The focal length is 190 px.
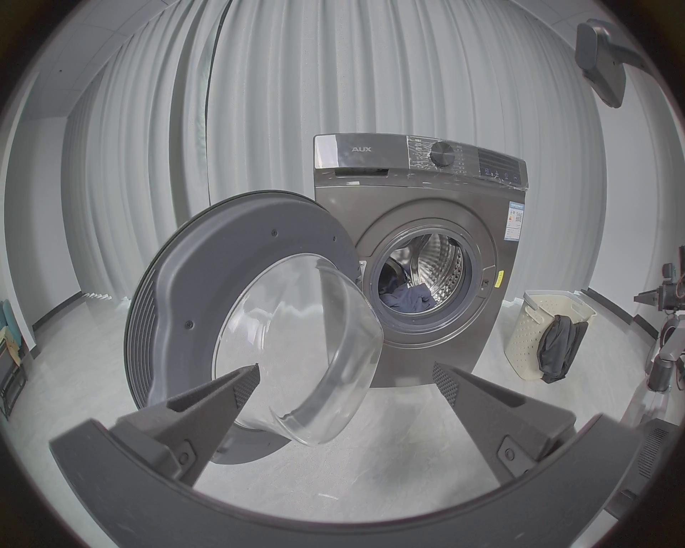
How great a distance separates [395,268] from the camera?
0.76 meters

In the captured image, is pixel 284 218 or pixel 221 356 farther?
pixel 284 218

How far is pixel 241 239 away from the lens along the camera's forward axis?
0.17 meters

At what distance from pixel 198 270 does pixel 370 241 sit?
1.253 feet

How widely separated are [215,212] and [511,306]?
1.77m

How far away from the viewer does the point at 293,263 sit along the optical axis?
0.780 ft

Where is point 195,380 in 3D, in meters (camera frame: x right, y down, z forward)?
(-0.143, 0.105, 0.133)

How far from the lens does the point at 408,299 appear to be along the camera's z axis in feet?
2.20

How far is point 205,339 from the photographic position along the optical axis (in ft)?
0.47

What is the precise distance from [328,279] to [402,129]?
0.93 meters

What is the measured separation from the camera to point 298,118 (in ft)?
2.49

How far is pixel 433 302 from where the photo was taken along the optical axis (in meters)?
0.65

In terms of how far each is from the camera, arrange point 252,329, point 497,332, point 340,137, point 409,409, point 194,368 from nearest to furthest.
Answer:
point 194,368 → point 252,329 → point 340,137 → point 409,409 → point 497,332

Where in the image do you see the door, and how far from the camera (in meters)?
(215, 264), 0.147 meters

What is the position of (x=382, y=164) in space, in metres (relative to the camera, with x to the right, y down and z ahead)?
(0.089, -0.239, 0.366)

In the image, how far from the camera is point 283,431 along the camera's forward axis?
0.532 ft

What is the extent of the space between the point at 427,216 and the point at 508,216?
25.5cm

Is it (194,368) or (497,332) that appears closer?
(194,368)
